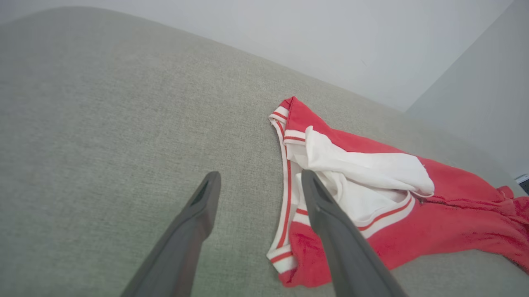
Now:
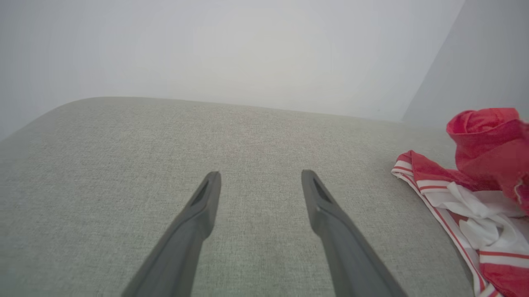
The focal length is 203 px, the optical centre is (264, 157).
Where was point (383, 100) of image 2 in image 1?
[395, 87]
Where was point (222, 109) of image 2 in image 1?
[239, 54]
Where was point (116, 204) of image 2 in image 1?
[124, 133]
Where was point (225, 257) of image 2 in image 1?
[236, 207]
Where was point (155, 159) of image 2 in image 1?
[166, 92]
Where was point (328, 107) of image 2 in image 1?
[340, 81]
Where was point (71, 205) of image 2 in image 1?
[72, 123]
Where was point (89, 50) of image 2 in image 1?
out of view
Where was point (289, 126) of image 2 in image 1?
[307, 91]
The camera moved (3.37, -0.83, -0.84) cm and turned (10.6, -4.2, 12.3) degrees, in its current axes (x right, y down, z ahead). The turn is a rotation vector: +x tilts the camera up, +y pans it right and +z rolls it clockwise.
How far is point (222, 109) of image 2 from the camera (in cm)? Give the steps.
Match in image 1: (239, 54)
Lens distortion: small
Corrected for the turn = (239, 54) rotated by (-10.6, 4.2, -12.3) degrees = (239, 103)
Shift in x = 239 - 222 = 17 px
Pixels from centre = 239 - 264 = -25 px
Depth = (focal length * move right - pixels from centre * move ahead) / shift = (203 * 3.37 - (-25) * (-0.84)) / 17 = (684.11 - 21) / 17 = 663.11 / 17 = 39.0 cm
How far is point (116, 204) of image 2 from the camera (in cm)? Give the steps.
Match in image 1: (124, 133)
Lens distortion: small
Corrected for the turn = (124, 133) rotated by (-10.6, 4.2, -12.3) degrees = (146, 198)
Shift in x = 146 - 116 = 30 px
Pixels from centre = 146 - 264 = -118 px
Depth = (focal length * move right - pixels from centre * move ahead) / shift = (203 * 3.37 - (-118) * (-0.84)) / 30 = (684.11 - 99.12) / 30 = 584.99 / 30 = 19.5 cm
